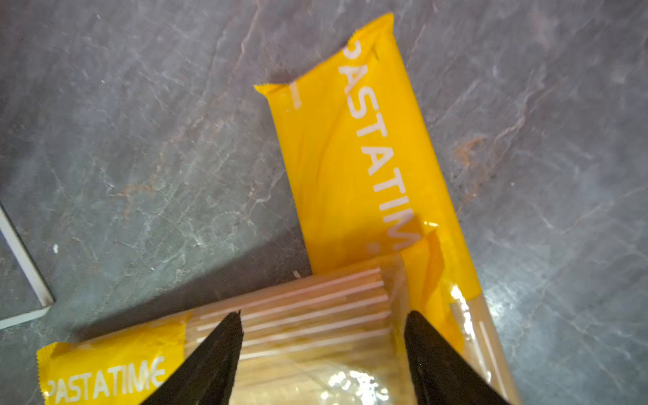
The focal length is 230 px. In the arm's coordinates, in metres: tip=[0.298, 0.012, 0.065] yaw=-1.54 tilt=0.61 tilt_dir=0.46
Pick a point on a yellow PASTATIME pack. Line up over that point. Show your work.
Yellow PASTATIME pack: pixel (372, 198)
Spot straight below the gripper: (324, 316)
Offset right in the picture ≈ 0.023 m
Offset up in the picture ≈ 0.051 m
Picture right, in the arm's axes = (cos(yaw), sin(yaw)) = (cos(-1.54), sin(-1.54)) = (0.031, -1.000)
Picture up, in the arm's axes = (-sin(yaw), cos(yaw)) = (1.000, 0.031)
Move = offset right × picture right + offset up × picture up = 0.023 × (0.031, -1.000) + 0.051 × (1.000, 0.031) = (0.052, -0.021) m
New position = tip + move = (0.298, 0.012) + (0.052, -0.021) = (0.350, -0.009) m
Distance to move = √(0.052² + (-0.021)²) = 0.056 m
Lined up to begin with (within 0.02 m)? 0.056 ≥ 0.02, so no
